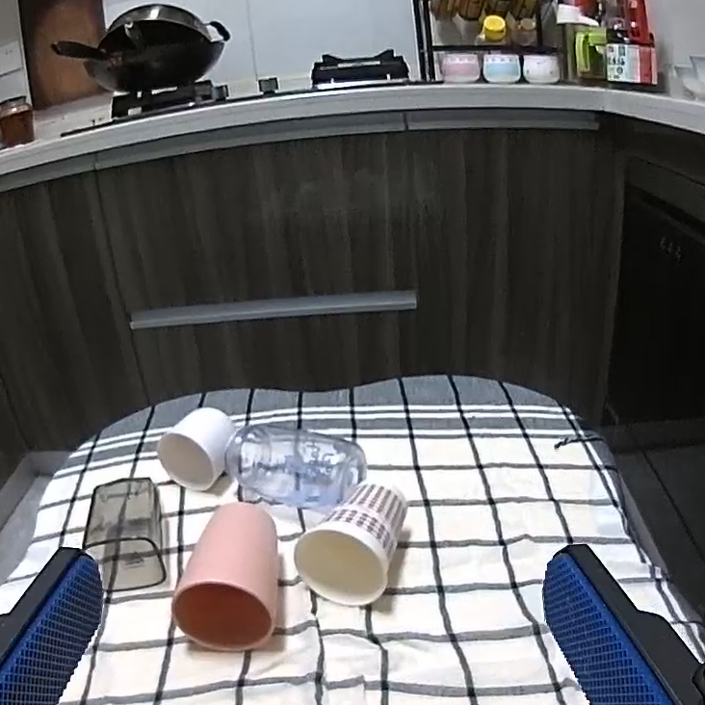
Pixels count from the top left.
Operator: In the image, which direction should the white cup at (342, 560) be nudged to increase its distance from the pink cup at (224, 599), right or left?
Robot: right
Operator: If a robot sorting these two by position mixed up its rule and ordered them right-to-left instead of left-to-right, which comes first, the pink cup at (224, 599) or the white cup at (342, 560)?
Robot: the white cup
